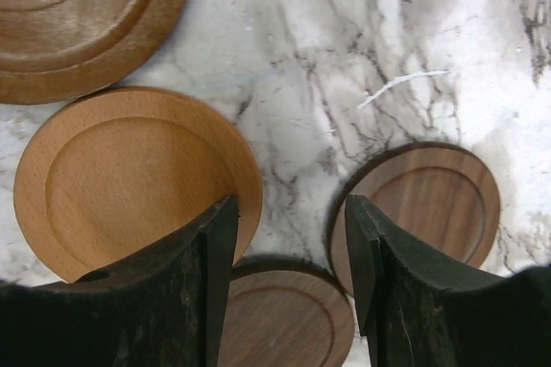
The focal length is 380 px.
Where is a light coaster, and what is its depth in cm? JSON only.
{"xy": [125, 182], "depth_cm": 14.1}
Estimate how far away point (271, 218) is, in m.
0.167
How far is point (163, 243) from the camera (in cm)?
9.4
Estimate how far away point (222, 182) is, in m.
0.150
